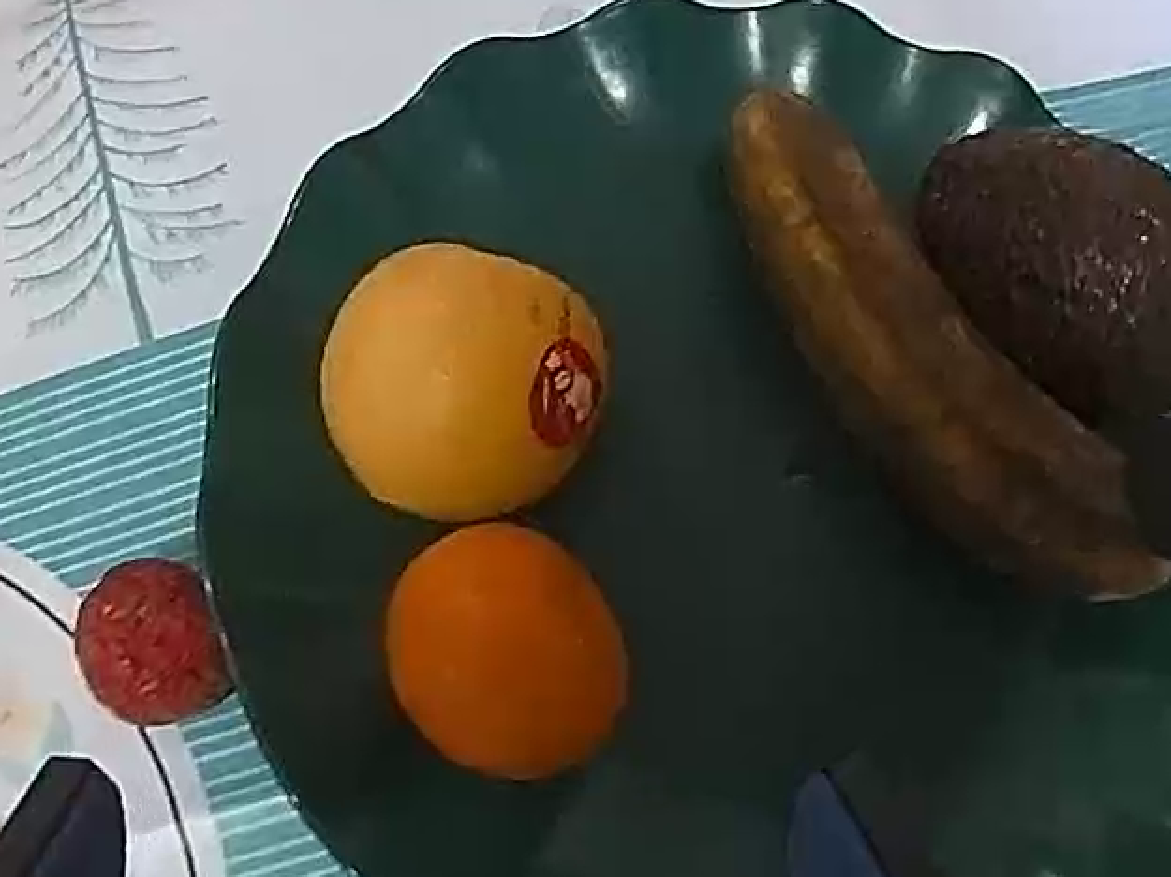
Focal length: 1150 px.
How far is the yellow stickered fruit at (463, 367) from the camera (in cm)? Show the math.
Real span ≈ 5.1 cm
Opposite edges: (422, 517), (495, 256)
Span in the image = √((495 - 422)² + (517 - 256)²) = 271 px
Depth = focal length · real span / span in the image = 1150 · 5.1 / 271 = 21.6 cm
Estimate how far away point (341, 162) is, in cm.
25.5
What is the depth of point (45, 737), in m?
0.236
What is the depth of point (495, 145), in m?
0.265
